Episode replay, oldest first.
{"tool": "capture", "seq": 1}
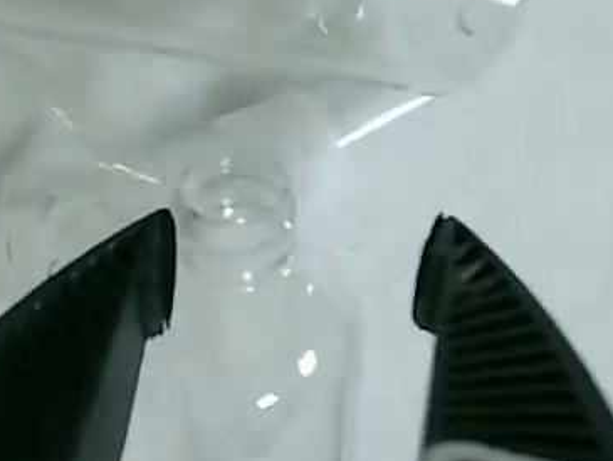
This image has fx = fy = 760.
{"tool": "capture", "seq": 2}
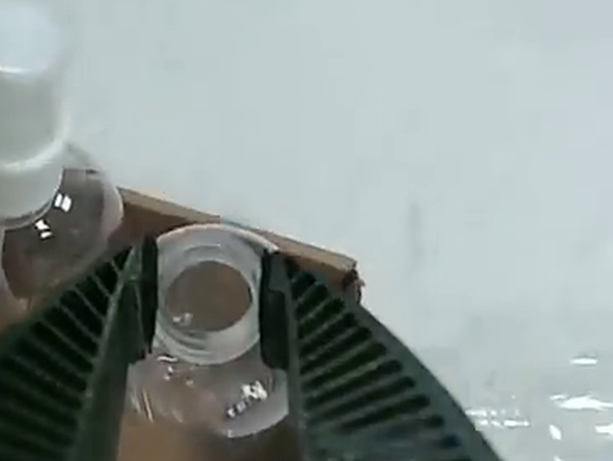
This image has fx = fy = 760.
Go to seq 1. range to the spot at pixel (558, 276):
21.1 centimeters
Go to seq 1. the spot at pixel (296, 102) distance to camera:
17.1 centimeters
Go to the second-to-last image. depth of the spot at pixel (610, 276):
21.7 centimeters
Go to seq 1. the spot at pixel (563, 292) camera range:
21.3 centimeters
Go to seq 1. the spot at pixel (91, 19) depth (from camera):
14.8 centimeters
